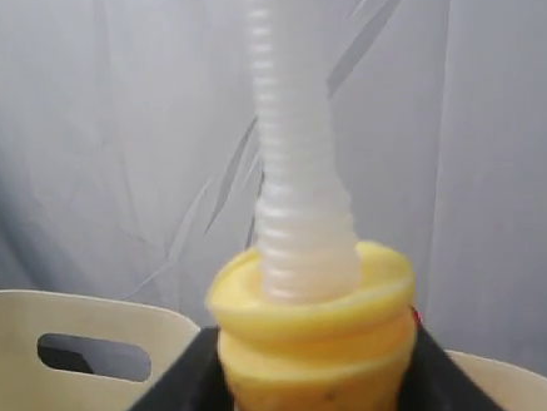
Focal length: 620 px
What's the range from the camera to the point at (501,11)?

around 43.3 centimetres

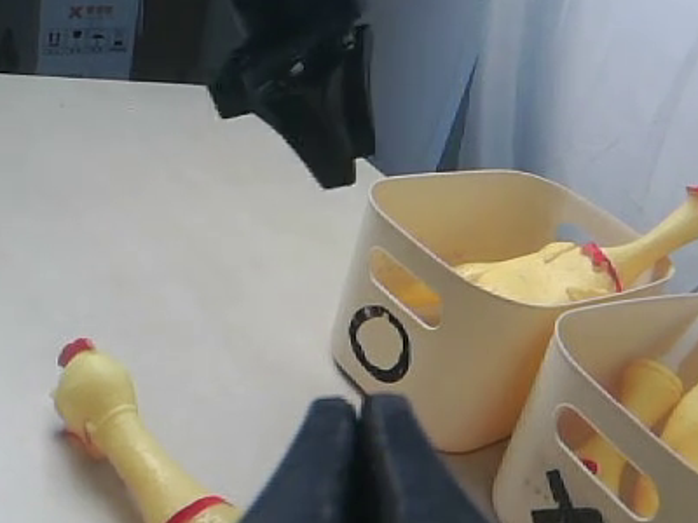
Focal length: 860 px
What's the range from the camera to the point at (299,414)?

around 62.2 centimetres

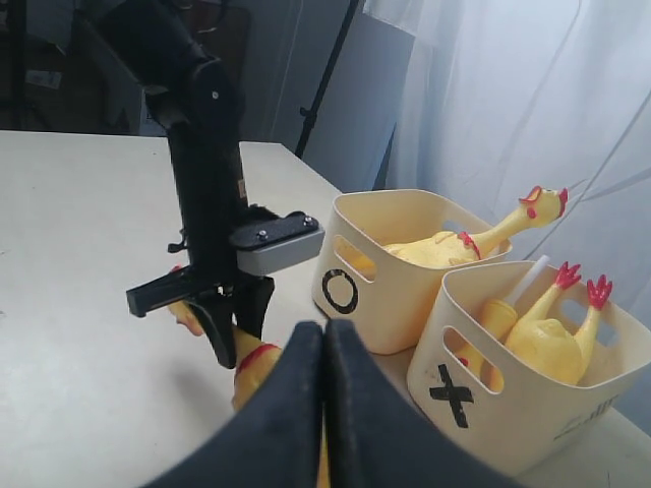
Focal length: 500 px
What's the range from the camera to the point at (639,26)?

around 74.1 centimetres

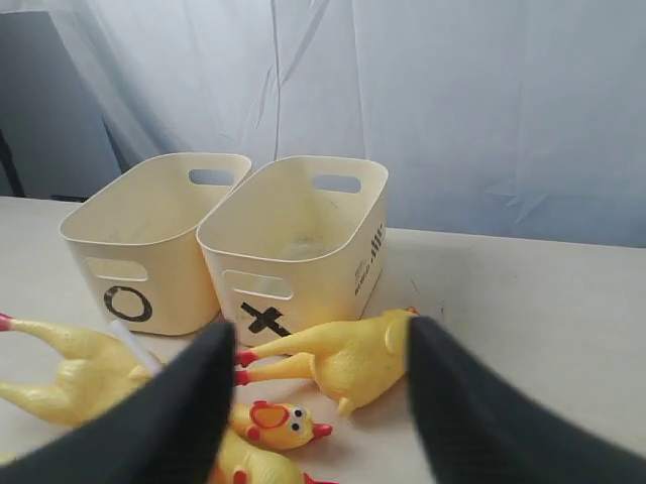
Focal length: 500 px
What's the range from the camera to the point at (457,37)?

around 72.4 centimetres

